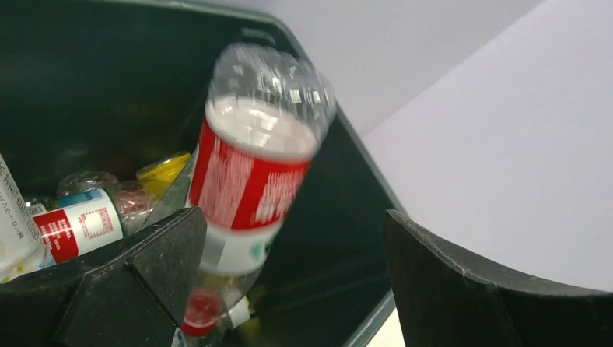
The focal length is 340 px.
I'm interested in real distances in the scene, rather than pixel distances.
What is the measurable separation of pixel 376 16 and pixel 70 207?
38.7 centimetres

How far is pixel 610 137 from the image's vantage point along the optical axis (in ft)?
1.91

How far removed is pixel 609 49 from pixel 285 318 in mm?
673

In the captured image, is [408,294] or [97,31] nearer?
[408,294]

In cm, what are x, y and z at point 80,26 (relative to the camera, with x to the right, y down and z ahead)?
(-15.0, -9.7, 22.0)

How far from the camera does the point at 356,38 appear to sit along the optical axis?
0.44 meters

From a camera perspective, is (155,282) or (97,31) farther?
(97,31)

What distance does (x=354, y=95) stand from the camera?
613 mm

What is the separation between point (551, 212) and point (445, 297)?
727 millimetres

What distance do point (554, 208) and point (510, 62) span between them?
29.4 centimetres

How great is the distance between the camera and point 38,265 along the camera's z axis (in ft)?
0.69

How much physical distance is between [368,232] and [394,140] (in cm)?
56.6

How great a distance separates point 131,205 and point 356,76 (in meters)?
0.38

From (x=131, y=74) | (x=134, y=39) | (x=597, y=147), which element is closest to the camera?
(x=134, y=39)

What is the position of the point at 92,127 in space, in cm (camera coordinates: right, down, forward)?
(-20.1, -4.3, 31.2)

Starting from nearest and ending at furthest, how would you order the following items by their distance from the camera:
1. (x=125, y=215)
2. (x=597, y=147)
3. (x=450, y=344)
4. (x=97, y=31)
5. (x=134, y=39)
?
1. (x=450, y=344)
2. (x=97, y=31)
3. (x=134, y=39)
4. (x=125, y=215)
5. (x=597, y=147)

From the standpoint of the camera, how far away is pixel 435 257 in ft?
0.29

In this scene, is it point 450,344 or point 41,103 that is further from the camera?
point 41,103

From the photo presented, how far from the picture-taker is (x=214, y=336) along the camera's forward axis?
299mm

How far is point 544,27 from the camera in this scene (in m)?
0.61

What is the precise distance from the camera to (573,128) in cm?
61.1

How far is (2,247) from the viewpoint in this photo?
0.18 metres

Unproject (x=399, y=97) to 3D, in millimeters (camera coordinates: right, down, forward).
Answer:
(204, -166, 744)
